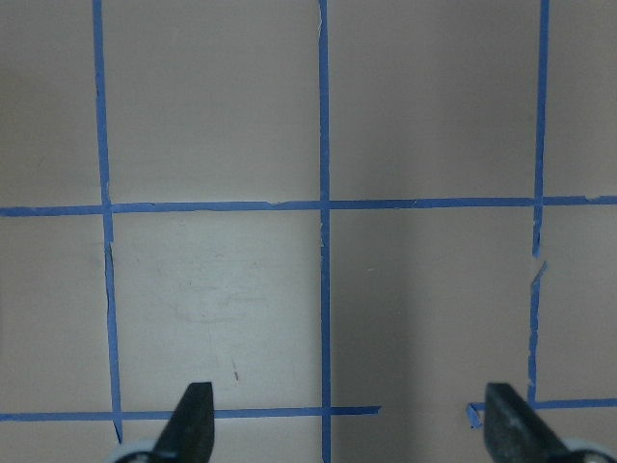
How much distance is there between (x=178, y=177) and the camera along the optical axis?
1.608 ft

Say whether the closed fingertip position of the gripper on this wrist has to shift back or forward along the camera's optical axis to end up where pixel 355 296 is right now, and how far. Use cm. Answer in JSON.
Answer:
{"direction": "forward", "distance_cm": 34.6}

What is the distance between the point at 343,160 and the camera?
1.617 feet

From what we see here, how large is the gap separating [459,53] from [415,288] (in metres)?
0.263

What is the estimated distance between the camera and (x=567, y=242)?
50.7cm

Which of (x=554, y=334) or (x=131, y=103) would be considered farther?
(x=554, y=334)

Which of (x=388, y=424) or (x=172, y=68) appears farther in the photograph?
(x=388, y=424)

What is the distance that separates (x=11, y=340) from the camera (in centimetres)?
50.1

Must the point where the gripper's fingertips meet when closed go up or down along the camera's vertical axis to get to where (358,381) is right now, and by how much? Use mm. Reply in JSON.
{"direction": "down", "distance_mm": 113}

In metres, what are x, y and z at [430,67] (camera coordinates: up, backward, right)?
(0.181, -0.486, 0.130)

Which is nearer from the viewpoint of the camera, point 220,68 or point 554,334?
point 220,68

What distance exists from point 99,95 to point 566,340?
0.591 metres

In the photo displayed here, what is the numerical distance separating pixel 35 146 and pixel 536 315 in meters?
0.590

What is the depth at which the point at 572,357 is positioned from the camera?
519 millimetres

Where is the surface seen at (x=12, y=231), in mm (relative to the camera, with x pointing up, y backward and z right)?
(2, -491, -329)

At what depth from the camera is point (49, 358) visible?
0.504 m

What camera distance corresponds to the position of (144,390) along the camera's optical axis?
51.0 cm

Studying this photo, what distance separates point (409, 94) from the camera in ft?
1.601

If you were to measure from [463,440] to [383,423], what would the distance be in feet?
0.319

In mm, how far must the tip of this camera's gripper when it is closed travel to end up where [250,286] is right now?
352

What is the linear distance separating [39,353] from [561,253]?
1.977ft

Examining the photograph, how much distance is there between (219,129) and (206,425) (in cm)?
39.5

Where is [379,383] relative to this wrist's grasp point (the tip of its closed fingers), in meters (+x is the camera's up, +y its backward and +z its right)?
(-0.116, -0.356, 0.066)

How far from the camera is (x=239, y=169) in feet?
1.611

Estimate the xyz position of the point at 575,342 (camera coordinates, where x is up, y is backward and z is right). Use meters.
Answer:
(-0.127, -0.518, 0.306)
